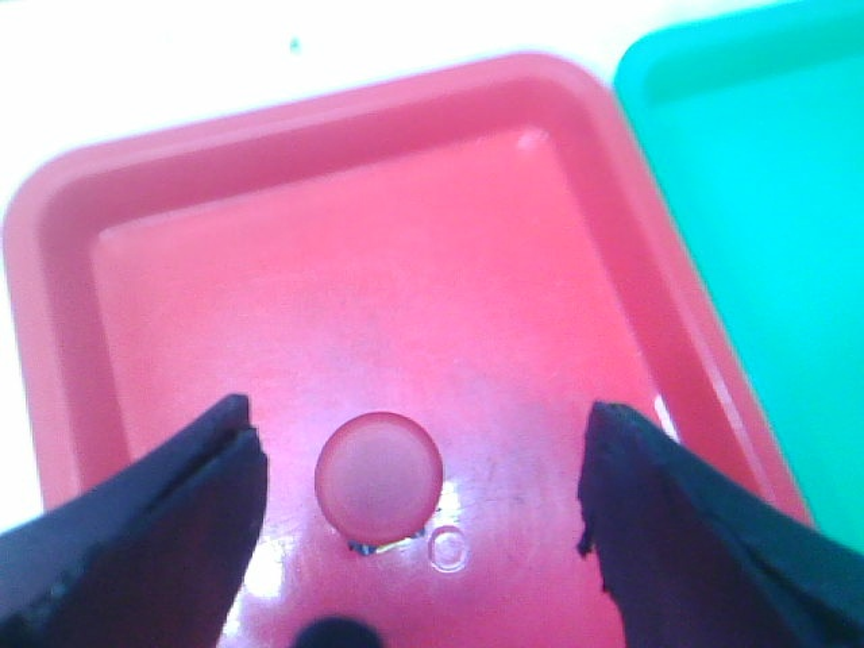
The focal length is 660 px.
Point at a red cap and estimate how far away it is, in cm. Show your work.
Location: (378, 475)
Edge pixels: (354, 418), (404, 539)
Apparent size = √((404 - 354)² + (539 - 418)²) = 131 px
Physical size ≈ 3.7 cm
Distance from the camera = focal length · physical size / apparent size = 660 · 3.7 / 131 = 18.6 cm
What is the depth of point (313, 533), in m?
0.254
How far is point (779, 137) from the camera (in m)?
0.340
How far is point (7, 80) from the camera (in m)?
0.306
